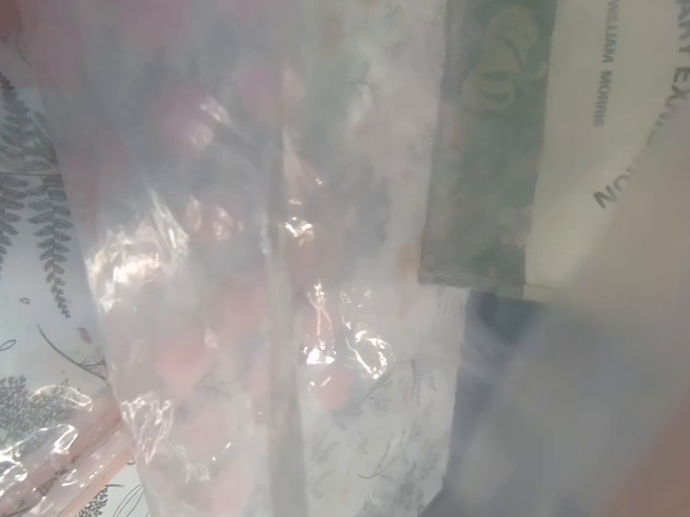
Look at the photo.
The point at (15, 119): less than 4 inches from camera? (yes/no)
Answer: No
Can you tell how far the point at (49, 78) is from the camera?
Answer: 6.5 inches
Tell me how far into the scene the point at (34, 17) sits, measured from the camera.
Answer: 6.2 inches
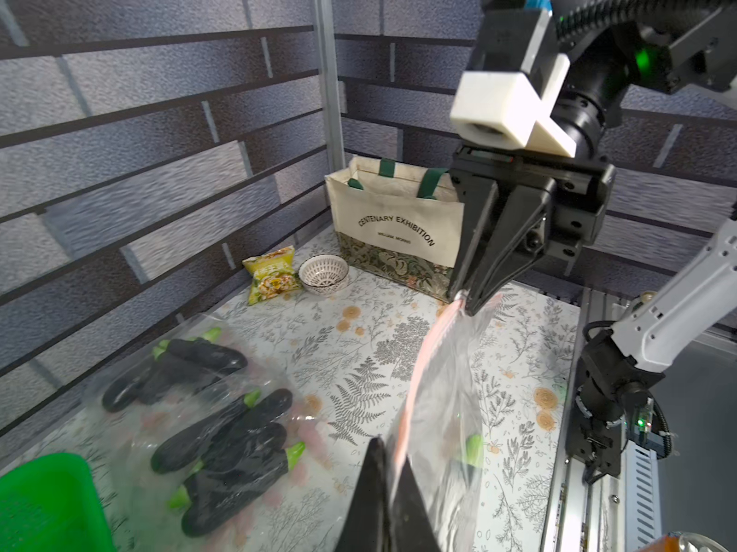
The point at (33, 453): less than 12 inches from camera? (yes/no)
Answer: No
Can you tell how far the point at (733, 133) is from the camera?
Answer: 18.6 inches
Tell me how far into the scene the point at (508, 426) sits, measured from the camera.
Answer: 19.6 inches
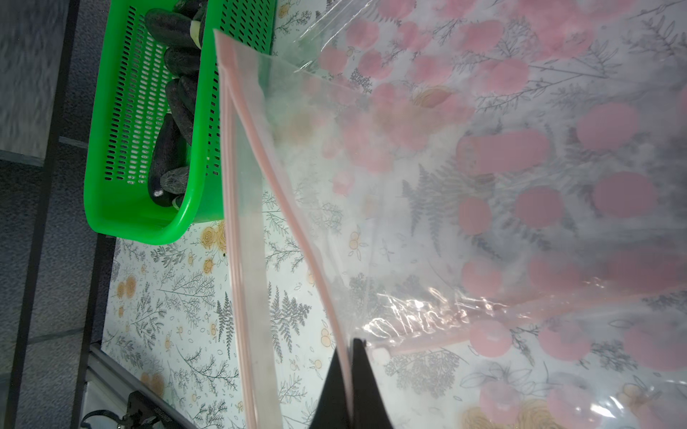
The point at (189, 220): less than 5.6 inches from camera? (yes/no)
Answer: No
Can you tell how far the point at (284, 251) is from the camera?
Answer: 11.0 inches
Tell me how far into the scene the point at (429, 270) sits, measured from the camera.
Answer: 8.0 inches
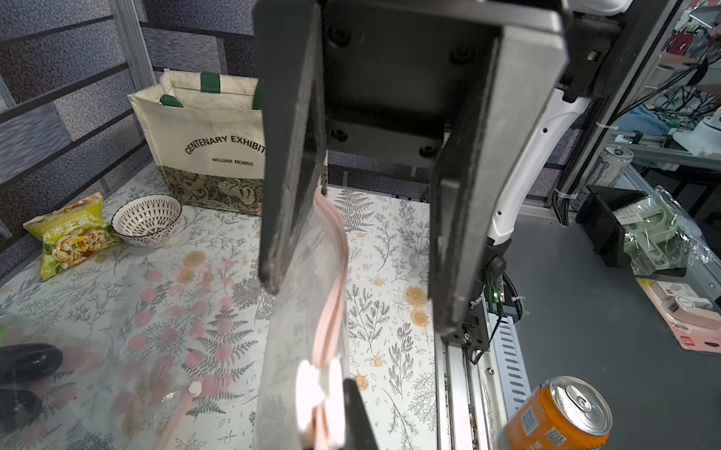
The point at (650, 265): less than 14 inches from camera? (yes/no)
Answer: No
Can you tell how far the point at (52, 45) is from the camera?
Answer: 21.1 inches
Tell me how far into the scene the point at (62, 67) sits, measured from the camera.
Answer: 22.0 inches
